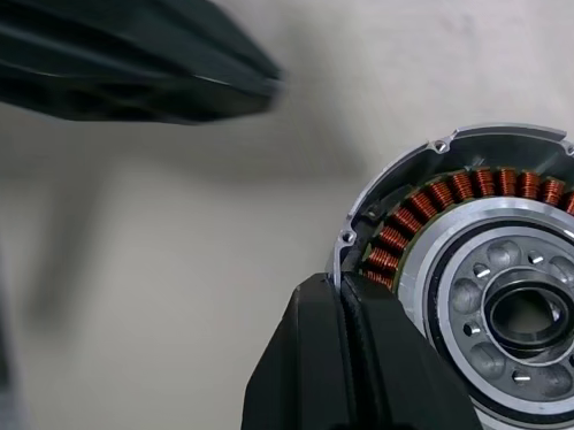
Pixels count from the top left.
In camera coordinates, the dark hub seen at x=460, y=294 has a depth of 4.1 inches.
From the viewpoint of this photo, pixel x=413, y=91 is 6.1 inches away.
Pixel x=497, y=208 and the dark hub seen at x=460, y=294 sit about 1.0 inches from each other.
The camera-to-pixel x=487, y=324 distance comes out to 4.1 inches.
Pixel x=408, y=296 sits 4.1 inches from the camera.
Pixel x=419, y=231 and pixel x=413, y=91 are 2.5 inches apart.
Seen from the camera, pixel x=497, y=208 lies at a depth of 4.5 inches.
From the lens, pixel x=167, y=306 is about 5.0 inches away.
